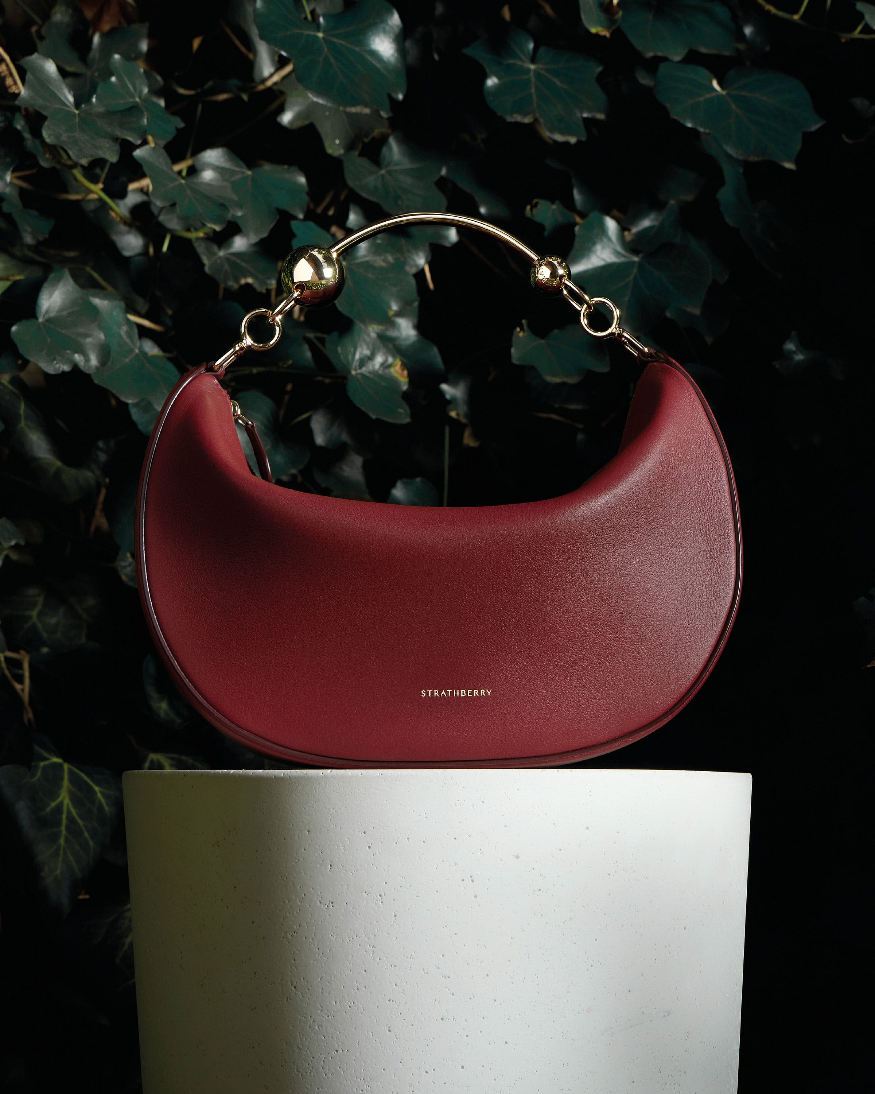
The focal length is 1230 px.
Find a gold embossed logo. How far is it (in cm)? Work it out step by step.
Location: (456, 693)
Edges: (422, 694), (491, 693)
Size in the image = sqrt((491 - 422)**2 + (694 - 693)**2) = 69 px
True size ~ 2.8 cm
Distance = focal length * true size / size in the image = 1230 * 2.8 / 69 = 49.9 cm
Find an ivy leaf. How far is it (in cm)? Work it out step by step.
Location: (741, 109)
Edges: (657, 83), (819, 125)
Size in the image = sqrt((819 - 657)**2 + (125 - 83)**2) = 167 px
True size ~ 8.6 cm
Distance = focal length * true size / size in the image = 1230 * 8.6 / 167 = 63.3 cm
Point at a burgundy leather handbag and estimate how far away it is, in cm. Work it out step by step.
Location: (439, 581)
Edges: (141, 581), (741, 581)
Size in the image = 741 - 141 = 600 px
True size ~ 24.4 cm
Distance = focal length * true size / size in the image = 1230 * 24.4 / 600 = 50.0 cm
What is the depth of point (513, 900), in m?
0.431
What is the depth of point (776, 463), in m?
0.698
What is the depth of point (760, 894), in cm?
68.0
